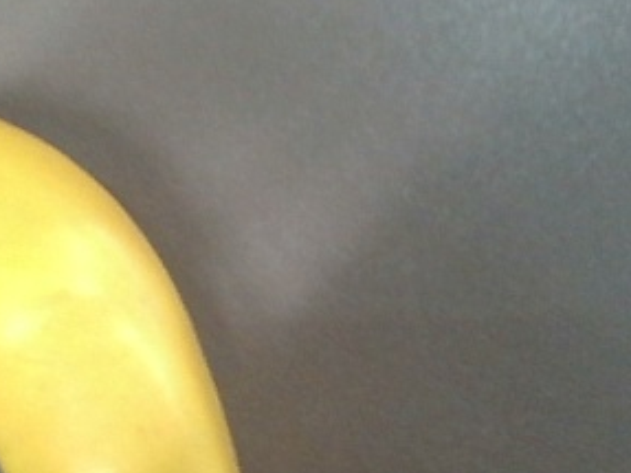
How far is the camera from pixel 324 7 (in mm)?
160

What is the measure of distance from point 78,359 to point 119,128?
0.054m

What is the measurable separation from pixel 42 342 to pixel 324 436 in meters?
0.061

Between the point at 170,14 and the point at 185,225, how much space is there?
3.8cm

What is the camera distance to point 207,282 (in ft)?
0.507

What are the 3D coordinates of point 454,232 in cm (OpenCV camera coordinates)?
(2.4, 0.0, 16.0)

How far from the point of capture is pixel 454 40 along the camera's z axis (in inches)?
6.38

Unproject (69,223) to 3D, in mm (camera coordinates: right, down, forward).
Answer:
(-35, -2, 120)

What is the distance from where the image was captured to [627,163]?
164 mm

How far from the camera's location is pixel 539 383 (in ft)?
0.524

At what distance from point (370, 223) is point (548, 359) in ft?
0.133

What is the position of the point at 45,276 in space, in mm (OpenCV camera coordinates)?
(-38, 5, 116)

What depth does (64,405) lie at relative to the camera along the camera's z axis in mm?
113

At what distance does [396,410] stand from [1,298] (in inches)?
2.98

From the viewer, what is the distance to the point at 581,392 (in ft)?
0.526

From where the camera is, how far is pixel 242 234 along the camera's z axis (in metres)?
0.156

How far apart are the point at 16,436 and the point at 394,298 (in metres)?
0.073

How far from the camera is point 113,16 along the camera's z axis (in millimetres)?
156
